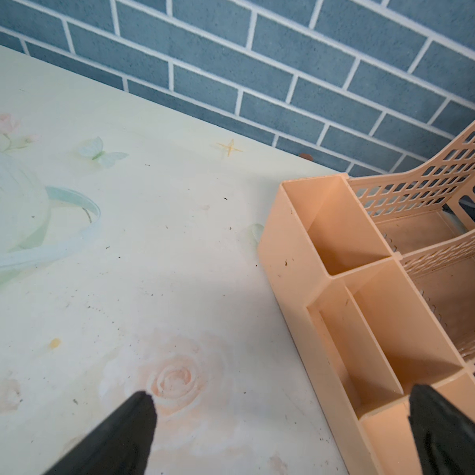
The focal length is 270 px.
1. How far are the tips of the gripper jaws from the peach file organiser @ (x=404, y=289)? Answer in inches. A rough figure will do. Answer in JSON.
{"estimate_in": 5}
